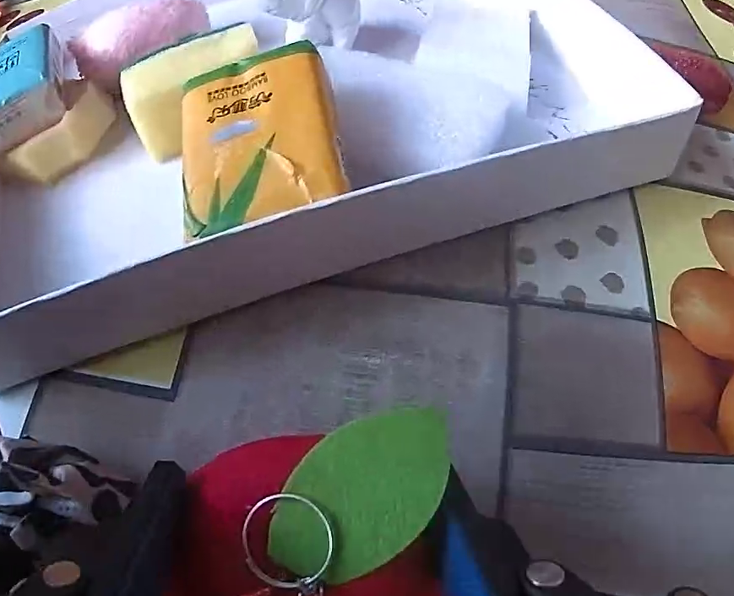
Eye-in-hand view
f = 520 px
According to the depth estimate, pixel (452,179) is 14.9 centimeters from the camera.
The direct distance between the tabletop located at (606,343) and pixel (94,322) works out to 16.8 centimeters.
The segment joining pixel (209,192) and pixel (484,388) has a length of 10.5 centimeters.
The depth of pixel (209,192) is 15.4 centimeters.
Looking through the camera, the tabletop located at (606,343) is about 16.5 centimeters away.
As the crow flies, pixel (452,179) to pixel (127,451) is 13.1 centimeters.
